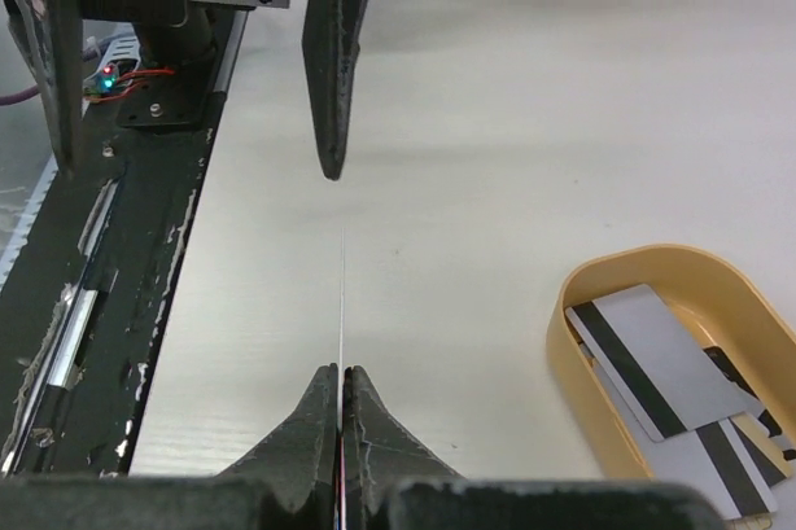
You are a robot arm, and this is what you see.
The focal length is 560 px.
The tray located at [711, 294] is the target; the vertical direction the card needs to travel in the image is up.
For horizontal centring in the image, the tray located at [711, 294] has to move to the left.
